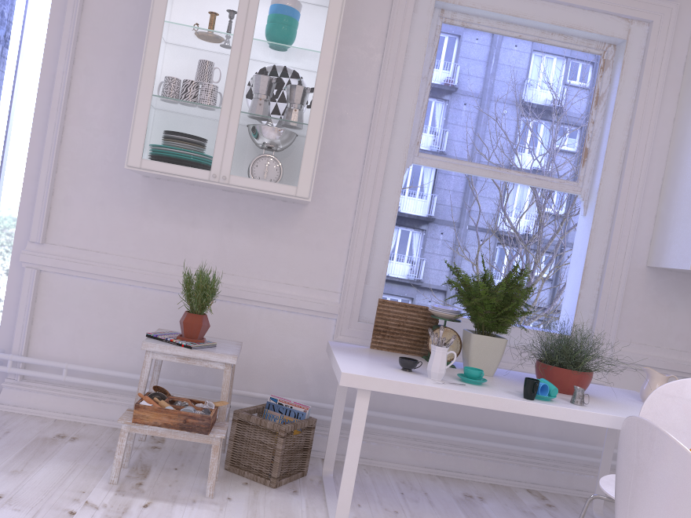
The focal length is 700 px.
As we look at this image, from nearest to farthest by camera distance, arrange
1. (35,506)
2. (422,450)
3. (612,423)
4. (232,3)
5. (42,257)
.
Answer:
(35,506), (612,423), (232,3), (42,257), (422,450)

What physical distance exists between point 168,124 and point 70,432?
1.48 metres

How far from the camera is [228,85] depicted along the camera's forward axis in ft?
9.97

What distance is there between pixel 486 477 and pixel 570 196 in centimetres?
421

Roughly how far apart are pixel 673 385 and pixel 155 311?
2.31 metres

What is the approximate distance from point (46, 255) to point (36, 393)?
682 mm

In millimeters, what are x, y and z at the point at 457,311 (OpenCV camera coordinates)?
(498, 233, 3110)

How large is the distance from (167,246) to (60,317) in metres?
0.62

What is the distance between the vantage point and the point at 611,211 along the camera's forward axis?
367cm

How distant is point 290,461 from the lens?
3.04m

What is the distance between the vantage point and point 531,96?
12.2 feet

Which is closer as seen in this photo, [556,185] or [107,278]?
[107,278]

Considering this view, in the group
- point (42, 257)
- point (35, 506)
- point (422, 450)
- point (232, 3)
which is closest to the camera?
point (35, 506)

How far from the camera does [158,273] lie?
3408 millimetres

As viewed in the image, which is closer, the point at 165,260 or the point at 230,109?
the point at 230,109

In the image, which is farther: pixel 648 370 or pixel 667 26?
pixel 667 26

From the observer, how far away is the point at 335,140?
349cm

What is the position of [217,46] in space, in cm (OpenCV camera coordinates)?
(-56, -92, 303)

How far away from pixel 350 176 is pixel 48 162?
4.82ft

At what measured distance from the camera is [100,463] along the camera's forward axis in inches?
113

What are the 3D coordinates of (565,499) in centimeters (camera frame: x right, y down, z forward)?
(111, 121, 351)

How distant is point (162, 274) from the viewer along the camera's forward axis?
3410 mm

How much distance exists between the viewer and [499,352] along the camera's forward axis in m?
3.00
